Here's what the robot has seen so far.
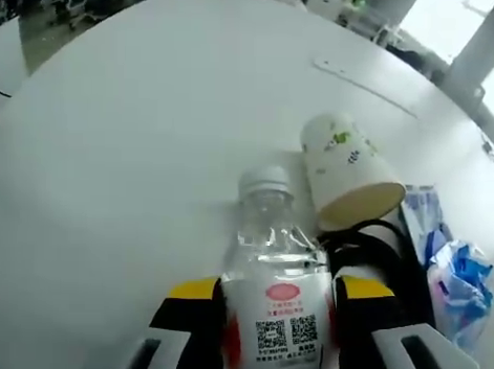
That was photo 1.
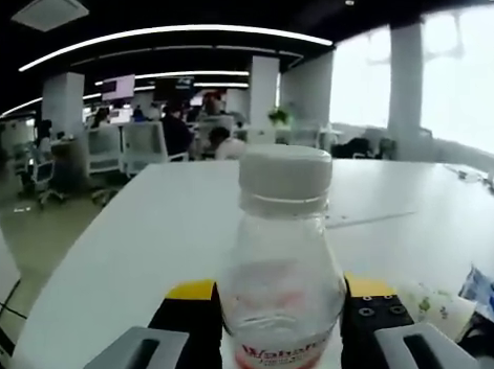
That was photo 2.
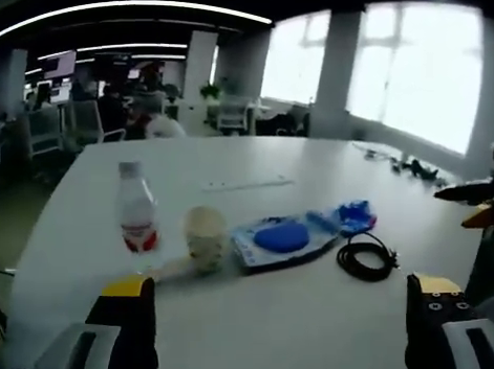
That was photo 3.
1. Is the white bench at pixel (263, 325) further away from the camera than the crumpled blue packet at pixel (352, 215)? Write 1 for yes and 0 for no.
0
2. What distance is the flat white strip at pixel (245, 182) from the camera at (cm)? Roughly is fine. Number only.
64
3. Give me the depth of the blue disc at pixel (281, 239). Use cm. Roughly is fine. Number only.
39
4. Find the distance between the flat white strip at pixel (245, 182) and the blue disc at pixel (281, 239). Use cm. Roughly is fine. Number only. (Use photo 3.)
28
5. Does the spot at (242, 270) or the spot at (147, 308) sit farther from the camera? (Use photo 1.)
spot at (147, 308)
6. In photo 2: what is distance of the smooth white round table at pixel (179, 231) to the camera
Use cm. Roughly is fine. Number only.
36
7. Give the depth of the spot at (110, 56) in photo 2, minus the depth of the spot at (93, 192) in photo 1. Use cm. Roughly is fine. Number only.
378
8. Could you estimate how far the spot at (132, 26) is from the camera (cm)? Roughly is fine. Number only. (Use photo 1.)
29
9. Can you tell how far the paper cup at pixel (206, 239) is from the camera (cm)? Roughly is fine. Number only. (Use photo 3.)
27
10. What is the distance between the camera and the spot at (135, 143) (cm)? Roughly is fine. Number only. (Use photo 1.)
17
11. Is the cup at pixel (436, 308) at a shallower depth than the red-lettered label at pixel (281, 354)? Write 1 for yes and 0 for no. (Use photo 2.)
0
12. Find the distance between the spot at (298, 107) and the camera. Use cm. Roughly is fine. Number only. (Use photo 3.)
302
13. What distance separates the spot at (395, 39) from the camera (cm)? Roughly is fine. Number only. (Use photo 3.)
182
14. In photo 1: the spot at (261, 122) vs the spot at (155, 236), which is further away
spot at (261, 122)
